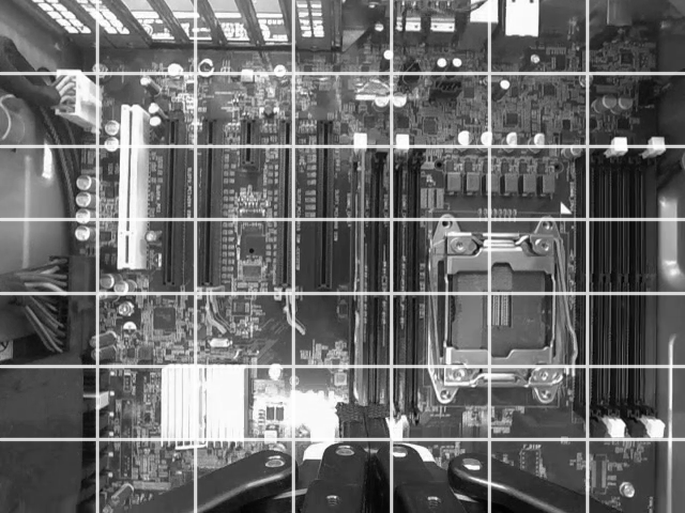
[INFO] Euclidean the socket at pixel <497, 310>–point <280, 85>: 6.8 inches
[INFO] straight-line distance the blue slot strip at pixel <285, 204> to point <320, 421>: 4.8 inches
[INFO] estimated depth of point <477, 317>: 9.1 inches
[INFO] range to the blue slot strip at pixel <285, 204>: 9.0 inches
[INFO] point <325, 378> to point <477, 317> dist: 3.5 inches
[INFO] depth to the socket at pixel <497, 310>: 9.1 inches
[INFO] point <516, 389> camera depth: 9.2 inches
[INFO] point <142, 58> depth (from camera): 9.3 inches
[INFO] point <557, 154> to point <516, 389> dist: 5.3 inches
